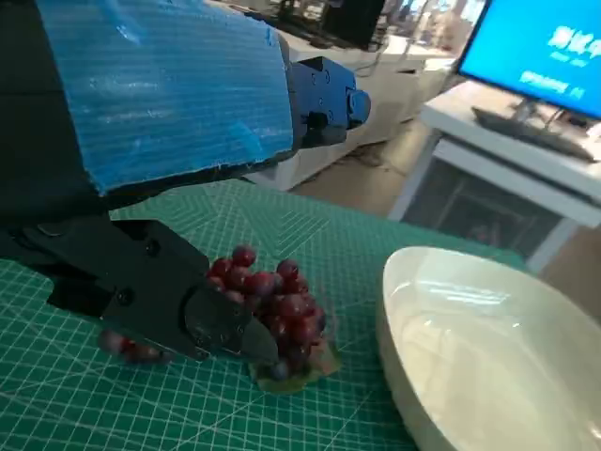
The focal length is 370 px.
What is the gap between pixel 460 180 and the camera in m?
1.410

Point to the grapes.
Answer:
(272,310)

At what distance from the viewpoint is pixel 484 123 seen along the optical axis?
3.971 ft

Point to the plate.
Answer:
(488,329)

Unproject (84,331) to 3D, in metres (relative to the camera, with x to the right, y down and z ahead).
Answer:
(-0.145, 0.070, 0.248)

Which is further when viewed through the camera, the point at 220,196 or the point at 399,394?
the point at 220,196

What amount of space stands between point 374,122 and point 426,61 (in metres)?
0.829

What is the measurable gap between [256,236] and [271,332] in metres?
0.163

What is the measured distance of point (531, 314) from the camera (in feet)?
1.217

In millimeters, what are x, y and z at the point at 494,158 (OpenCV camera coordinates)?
(663, -236, 1244)

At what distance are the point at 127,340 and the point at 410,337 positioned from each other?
9.37 inches

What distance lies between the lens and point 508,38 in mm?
1070

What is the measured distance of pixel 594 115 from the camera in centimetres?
106.1

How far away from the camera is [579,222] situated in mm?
1172

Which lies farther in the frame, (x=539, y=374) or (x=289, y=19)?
(x=289, y=19)

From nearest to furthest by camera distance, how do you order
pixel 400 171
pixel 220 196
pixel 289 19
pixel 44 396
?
pixel 44 396 → pixel 220 196 → pixel 289 19 → pixel 400 171

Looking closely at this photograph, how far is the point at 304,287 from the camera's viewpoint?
0.280 metres

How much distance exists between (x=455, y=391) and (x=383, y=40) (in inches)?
80.64

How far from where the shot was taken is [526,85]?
1.104 metres
